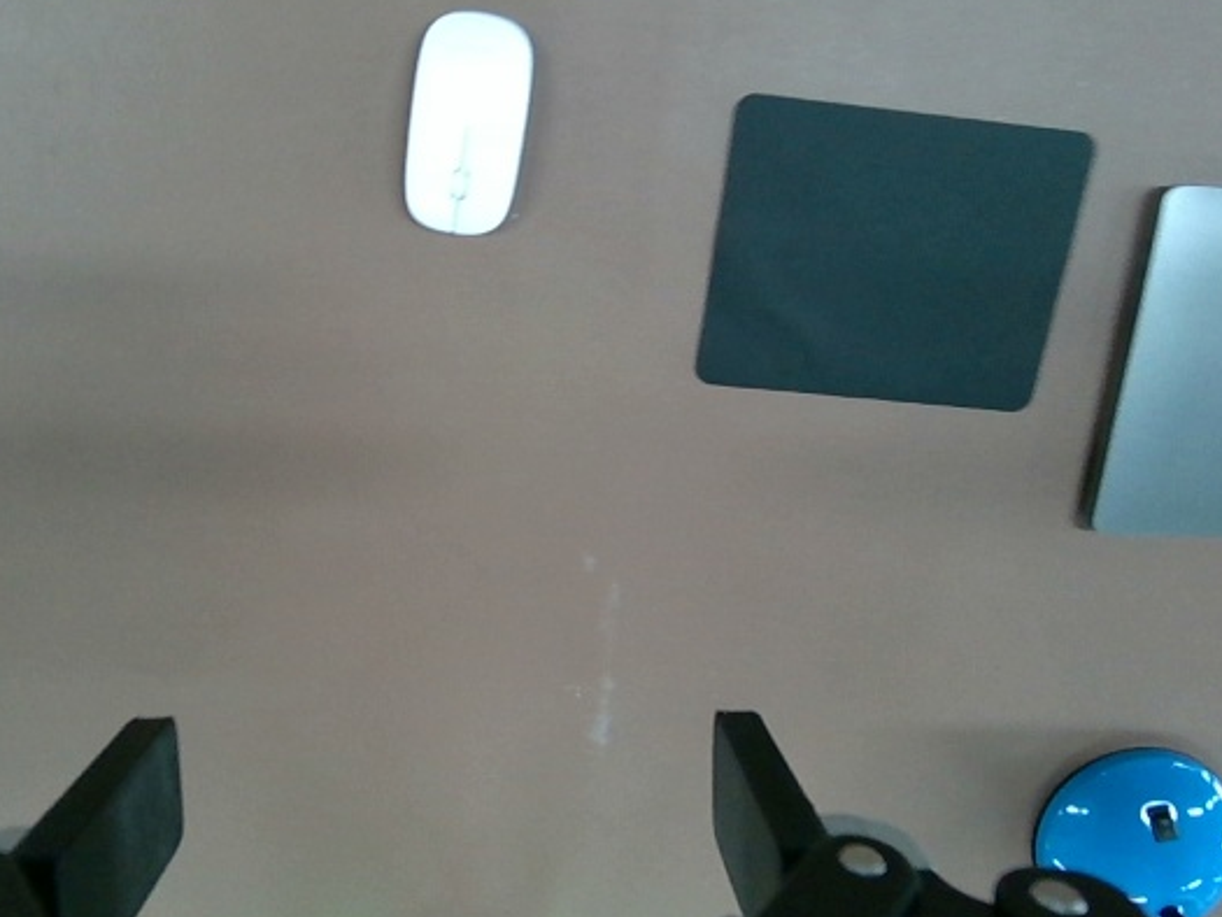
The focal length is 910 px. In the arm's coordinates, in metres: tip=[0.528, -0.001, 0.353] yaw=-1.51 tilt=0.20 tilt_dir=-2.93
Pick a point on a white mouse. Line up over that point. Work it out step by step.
White mouse: pixel (471, 87)
Going straight down, the gripper lands at: (469, 321)
Error right in the picture: about 0.005 m
Error up in the picture: about 0.126 m
Picture right, in the arm's axes = (cos(yaw), sin(yaw)) = (cos(-1.51), sin(-1.51)) = (0.061, -0.998)
Picture up, in the arm's axes = (-sin(yaw), cos(yaw)) = (0.998, 0.061)
Move = error right * picture right + error up * picture up = 0.005 * (0.061, -0.998) + 0.126 * (0.998, 0.061) = (0.126, 0.003) m
Target = tip + move = (0.528, -0.001) + (0.126, 0.003) = (0.654, 0.002) m
Length of the move = sqrt(0.126^2 + 0.003^2) = 0.126 m
Lined up before the move (within 0.02 m)? 0.126 >= 0.02, so no
